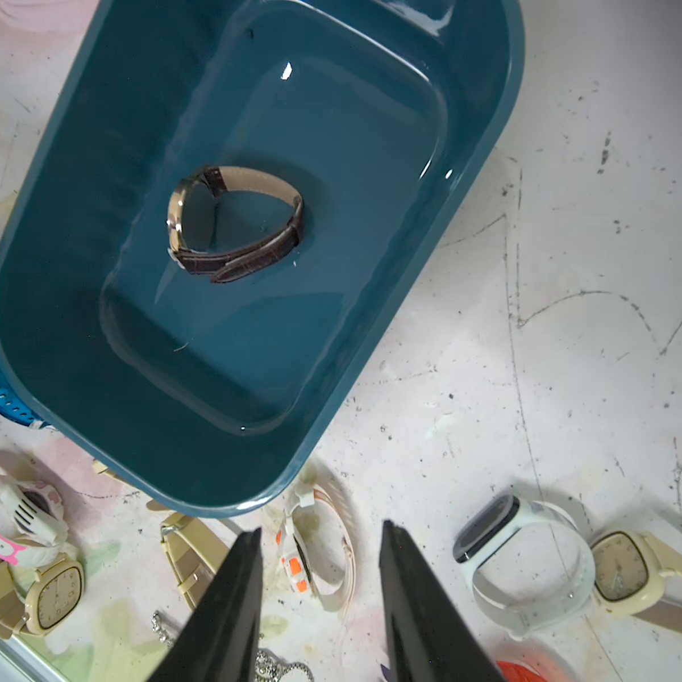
Which direction, as seen by the camera, would carry the cream watch located at (639, 562) toward the brown-strapped watch located at (192, 204) rather than away from it: left or right?
left
Supposing the image were spun a quarter turn twice, would the brown-strapped watch located at (192, 204) lie to the left or right of the cream watch located at (639, 562)?
right
